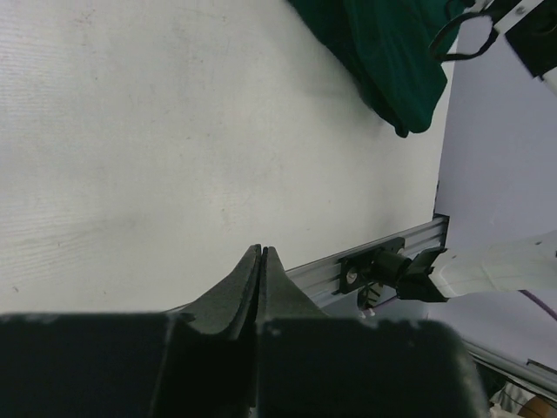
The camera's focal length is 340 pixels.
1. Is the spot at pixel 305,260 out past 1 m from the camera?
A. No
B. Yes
A.
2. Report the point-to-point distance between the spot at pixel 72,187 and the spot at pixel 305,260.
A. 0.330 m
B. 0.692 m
A.
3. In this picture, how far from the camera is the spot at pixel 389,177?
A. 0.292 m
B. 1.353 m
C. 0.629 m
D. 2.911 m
C.
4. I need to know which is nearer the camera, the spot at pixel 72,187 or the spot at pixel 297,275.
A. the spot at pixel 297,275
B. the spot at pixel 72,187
B.
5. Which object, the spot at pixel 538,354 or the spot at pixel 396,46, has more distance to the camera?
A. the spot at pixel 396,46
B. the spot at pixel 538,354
B.
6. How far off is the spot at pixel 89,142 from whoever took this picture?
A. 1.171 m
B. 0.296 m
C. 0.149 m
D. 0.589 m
B.
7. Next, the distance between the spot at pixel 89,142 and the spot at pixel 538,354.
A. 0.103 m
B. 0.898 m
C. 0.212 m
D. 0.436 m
B.
